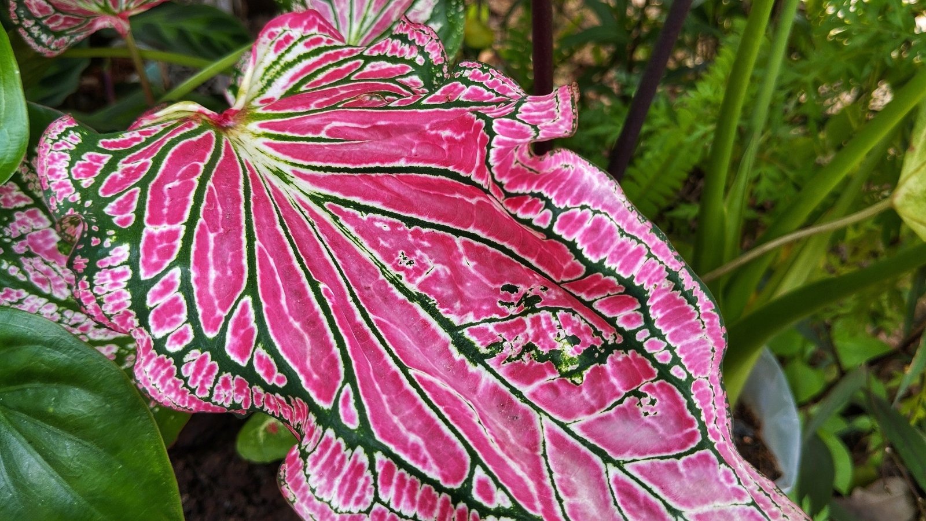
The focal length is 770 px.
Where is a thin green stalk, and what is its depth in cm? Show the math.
Pixel: (797, 235)
Endpoints: (701, 278), (890, 202)
Apparent span = √((890 - 701)² + (278 - 202)²) = 204 px
Physical span ≈ 7.6 cm
Distance = focal length × physical span / apparent span = 770 × 7.6 / 204 = 28.7 cm
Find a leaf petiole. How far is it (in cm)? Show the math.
Pixel: (139, 68)
Endpoints: (127, 30), (152, 105)
Apparent span = √((152 - 127)² + (105 - 30)²) = 79 px
Physical span ≈ 3.4 cm
Distance = focal length × physical span / apparent span = 770 × 3.4 / 79 = 33.1 cm
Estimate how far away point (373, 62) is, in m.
0.277
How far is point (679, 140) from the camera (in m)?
0.359
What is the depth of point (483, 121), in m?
0.237
